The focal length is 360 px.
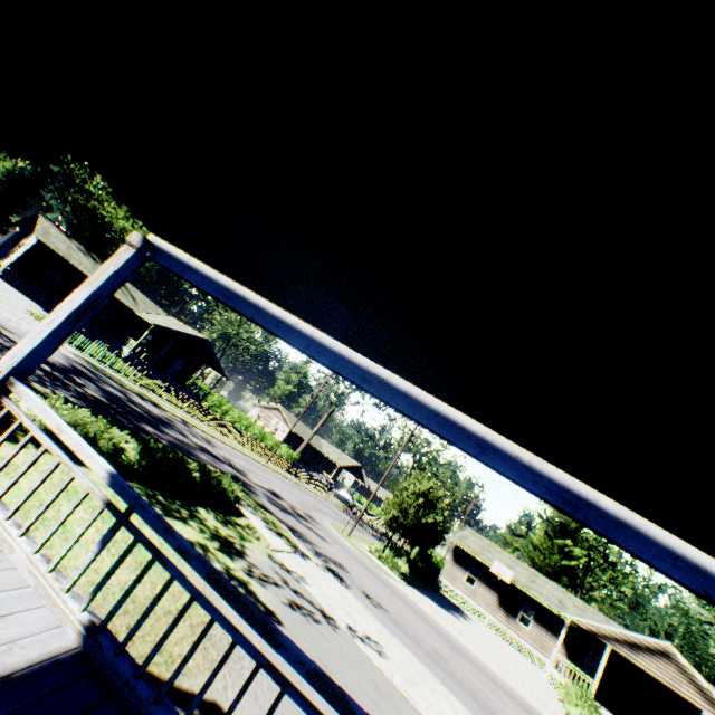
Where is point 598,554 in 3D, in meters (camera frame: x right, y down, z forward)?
(37.23, 30.49, 55.28)

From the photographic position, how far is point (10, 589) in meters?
3.07

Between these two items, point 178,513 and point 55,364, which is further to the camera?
point 55,364

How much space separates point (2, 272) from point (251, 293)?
38862mm

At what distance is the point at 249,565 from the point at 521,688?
1736 centimetres

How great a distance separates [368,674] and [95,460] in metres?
8.49

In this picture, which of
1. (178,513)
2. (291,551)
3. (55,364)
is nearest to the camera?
(178,513)

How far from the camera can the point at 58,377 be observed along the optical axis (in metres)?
14.2

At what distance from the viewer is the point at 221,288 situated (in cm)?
448

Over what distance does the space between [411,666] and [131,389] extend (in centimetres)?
2063

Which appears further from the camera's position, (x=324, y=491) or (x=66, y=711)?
(x=324, y=491)

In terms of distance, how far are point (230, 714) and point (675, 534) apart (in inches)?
148

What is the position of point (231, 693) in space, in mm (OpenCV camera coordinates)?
(-1792, 4787, 5098)

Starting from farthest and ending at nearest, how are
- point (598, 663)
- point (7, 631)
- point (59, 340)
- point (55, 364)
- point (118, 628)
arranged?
point (598, 663) > point (55, 364) > point (118, 628) > point (59, 340) > point (7, 631)

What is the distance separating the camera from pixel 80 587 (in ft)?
16.6

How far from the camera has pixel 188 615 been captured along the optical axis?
19.8 feet

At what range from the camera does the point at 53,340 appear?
4.42m

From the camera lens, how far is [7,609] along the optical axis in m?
2.89

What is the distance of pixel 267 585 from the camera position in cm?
922

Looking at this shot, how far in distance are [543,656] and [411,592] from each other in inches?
647

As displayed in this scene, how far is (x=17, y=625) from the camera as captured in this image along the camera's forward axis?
2.83 m

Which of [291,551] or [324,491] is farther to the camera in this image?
[324,491]

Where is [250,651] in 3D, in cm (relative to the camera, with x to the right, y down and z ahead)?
(-86, 237, 288)
